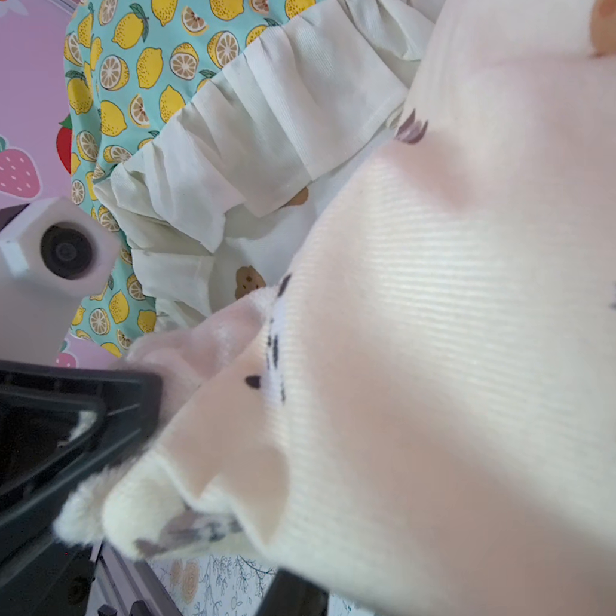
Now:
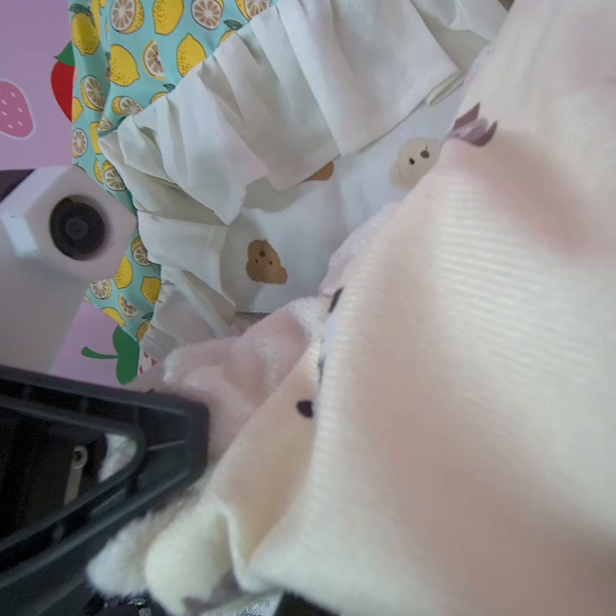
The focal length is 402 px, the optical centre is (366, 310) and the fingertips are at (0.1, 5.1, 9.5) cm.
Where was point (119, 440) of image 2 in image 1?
[86, 414]
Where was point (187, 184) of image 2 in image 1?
[174, 218]
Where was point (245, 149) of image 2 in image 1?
[222, 180]
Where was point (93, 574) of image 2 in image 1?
[57, 525]
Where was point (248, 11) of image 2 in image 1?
[220, 61]
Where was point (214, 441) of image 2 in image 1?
[165, 406]
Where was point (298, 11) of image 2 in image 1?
[263, 56]
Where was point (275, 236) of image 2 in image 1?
[259, 261]
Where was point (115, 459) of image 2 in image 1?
[81, 428]
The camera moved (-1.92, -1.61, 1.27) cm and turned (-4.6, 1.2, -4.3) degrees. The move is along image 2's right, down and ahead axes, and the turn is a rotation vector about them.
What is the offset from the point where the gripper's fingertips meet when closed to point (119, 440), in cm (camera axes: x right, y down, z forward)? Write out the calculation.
In image 1: (86, 414)
Lens distortion: small
Corrected for the turn = (86, 414) rotated by (4.6, -1.2, 4.3) degrees = (72, 360)
Parallax in y = 360 - 440 = -80 px
Pixels from centre = 360 - 310 = 50 px
Depth = (focal length · move down - pixels from centre · move ahead) / parallax = (402 · (-1.61) - 50 · 1.27) / (-80) = (-647.22 - 63.5) / (-80) = -710.72 / (-80) = 8.9 cm
Right of the camera ≈ -5.5 cm
Down from the camera ≈ 2.7 cm
Offset = (right, down, depth) - fingertips = (-5.5, 2.7, 8.9) - (0.1, 5.1, 9.5) = (-5.6, -2.4, -0.6) cm
Between the fingers? no
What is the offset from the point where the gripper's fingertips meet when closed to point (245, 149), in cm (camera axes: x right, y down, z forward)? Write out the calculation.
In image 1: (222, 180)
Lens distortion: small
Corrected for the turn = (222, 180) rotated by (4.6, -1.2, 4.3) degrees = (220, 131)
Parallax in x = 220 - 245 = -25 px
Pixels from centre = 220 - 366 = -146 px
Depth = (focal length · move right - pixels from centre · move ahead) / parallax = (402 · (-1.92) - (-146) · 1.27) / (-25) = (-771.84 - (-185.42)) / (-25) = -586.42 / (-25) = 23.5 cm
Right of the camera ≈ -7.0 cm
Down from the camera ≈ -8.8 cm
Offset = (right, down, depth) - fingertips = (-7.0, -8.8, 23.5) - (0.1, 5.1, 9.5) = (-7.1, -13.9, 14.0) cm
Between the fingers? no
